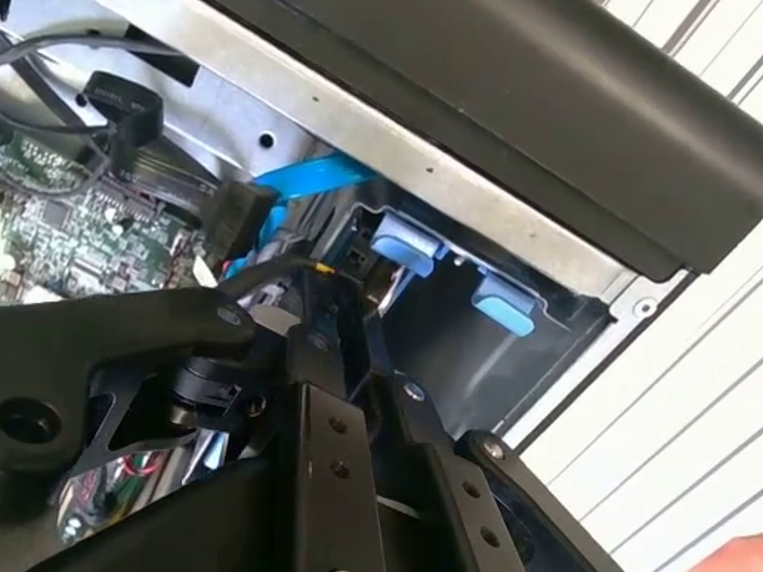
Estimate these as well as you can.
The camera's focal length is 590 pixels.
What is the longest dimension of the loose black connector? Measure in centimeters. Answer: Approx. 1.7 cm.
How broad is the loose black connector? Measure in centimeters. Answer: Approx. 1.1 cm.
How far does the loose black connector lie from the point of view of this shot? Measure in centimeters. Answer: Approx. 10.8 cm.
